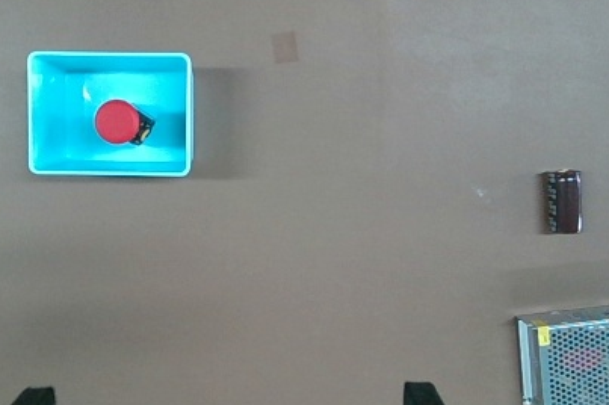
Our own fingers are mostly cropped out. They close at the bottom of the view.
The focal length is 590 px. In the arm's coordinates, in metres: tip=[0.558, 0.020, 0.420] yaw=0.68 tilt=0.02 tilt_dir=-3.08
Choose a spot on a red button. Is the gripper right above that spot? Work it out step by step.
Red button: at (117, 118)
Where the gripper would land: (267, 205)
Offset right in the image ~ -0.126 m
Offset up in the image ~ 0.088 m
Image right, in the arm's axes = (cos(yaw), sin(yaw)) = (cos(0.68), sin(0.68)) = (0.778, 0.629)
Image up, in the arm's axes = (-sin(yaw), cos(yaw)) = (-0.629, 0.778)
Move = offset right * image right + offset up * image up = -0.126 * (0.778, 0.629) + 0.088 * (-0.629, 0.778) = (-0.153, -0.011) m
Target = tip + move = (0.558, 0.020) + (-0.153, -0.011) = (0.405, 0.009) m
Distance to move = sqrt((-0.153)**2 + (-0.011)**2) = 0.153 m
Lined up (within 0.02 m)? 0.153 >= 0.02, so no
